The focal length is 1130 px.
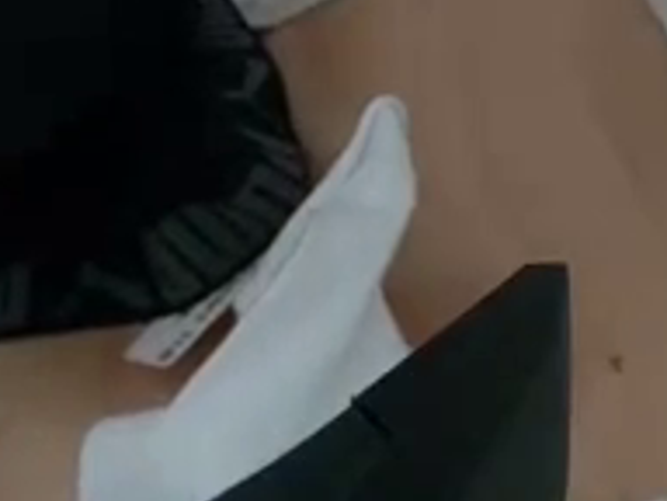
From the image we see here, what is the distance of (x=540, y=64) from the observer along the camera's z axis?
399 millimetres

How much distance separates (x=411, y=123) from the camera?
1.308 feet

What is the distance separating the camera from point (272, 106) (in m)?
0.40

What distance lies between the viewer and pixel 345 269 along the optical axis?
0.31 metres

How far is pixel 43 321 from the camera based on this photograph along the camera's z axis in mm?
387

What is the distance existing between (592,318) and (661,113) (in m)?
0.08

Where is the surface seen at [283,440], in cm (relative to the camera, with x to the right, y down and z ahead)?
(-1.0, 4.6, 29.8)

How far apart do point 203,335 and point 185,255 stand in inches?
0.99

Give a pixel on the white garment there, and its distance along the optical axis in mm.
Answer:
(279, 353), 305 mm

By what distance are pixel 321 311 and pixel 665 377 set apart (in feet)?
0.32

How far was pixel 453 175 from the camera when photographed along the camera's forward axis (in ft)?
1.25

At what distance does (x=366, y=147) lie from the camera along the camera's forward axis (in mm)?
325

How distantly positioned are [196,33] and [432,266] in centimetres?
11.8

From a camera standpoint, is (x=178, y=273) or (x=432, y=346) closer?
(x=432, y=346)

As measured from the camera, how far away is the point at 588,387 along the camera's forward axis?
1.058 feet

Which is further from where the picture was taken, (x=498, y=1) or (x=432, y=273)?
(x=498, y=1)

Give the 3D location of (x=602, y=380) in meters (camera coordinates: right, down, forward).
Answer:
(0.077, 0.038, 0.322)
